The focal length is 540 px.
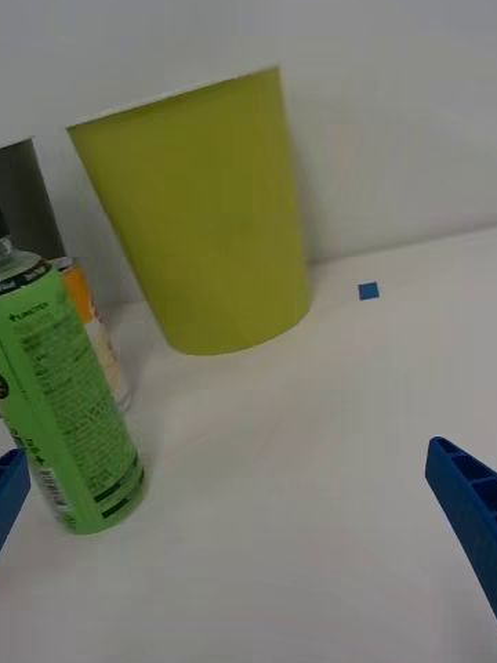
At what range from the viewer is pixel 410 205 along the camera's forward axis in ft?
2.02

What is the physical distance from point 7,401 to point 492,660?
255mm

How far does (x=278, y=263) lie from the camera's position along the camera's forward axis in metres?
0.48

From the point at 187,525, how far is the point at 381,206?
43.3cm

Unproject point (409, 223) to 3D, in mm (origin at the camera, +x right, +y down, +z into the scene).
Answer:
(185, -126, 626)

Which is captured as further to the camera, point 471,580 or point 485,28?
point 485,28

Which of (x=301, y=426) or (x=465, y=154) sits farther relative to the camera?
(x=465, y=154)

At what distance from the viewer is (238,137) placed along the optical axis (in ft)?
1.36

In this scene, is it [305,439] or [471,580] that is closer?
[471,580]

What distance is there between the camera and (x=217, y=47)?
1.786 feet

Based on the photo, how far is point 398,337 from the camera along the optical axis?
0.45m

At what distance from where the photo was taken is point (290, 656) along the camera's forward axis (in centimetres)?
24.3

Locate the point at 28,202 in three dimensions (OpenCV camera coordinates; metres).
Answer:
(-0.194, -0.114, 0.463)

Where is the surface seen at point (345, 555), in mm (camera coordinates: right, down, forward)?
(49, 113, 281)

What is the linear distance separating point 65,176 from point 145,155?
0.26 m

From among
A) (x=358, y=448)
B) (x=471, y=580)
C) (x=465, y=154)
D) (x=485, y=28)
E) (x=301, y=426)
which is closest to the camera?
(x=471, y=580)

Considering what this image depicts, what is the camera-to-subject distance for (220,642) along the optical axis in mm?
256

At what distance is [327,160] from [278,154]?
0.16 m

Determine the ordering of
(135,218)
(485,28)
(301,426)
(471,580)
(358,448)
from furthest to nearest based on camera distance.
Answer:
(485,28) > (135,218) > (301,426) > (358,448) > (471,580)

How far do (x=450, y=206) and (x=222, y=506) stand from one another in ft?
1.46

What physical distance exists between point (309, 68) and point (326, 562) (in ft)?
1.55

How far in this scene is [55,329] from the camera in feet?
0.94

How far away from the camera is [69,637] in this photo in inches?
10.95
